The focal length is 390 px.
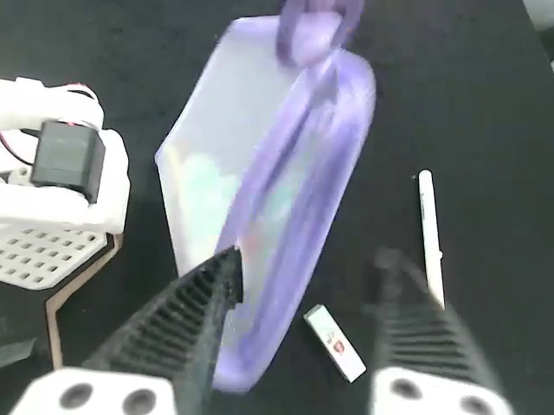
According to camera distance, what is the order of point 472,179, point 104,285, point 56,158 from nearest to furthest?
point 56,158 → point 104,285 → point 472,179

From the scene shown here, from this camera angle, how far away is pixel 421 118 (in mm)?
396

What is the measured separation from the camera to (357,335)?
326 millimetres

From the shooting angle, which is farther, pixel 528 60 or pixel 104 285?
pixel 528 60

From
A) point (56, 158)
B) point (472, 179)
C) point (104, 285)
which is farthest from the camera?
point (472, 179)

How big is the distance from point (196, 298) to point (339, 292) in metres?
0.24

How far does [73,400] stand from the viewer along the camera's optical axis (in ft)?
0.24

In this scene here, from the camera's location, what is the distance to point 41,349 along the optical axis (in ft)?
0.84

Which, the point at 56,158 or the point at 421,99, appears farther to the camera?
the point at 421,99

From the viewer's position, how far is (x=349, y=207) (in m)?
0.35

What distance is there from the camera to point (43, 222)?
0.17m

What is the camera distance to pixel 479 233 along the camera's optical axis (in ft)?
1.25

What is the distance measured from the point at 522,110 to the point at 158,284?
0.42 metres

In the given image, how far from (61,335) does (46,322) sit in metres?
0.01

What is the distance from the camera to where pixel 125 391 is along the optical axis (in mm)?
75

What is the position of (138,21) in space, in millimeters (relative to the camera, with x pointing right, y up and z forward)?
(-116, 159, 344)

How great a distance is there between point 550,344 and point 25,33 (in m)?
0.54

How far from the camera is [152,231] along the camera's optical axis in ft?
1.00

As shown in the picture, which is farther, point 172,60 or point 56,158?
point 172,60

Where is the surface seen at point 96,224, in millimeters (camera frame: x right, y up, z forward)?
(-87, -11, 196)

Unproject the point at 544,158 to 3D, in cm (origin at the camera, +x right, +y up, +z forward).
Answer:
(29.5, 4.8, 42.6)

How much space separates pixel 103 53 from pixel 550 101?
0.48 m
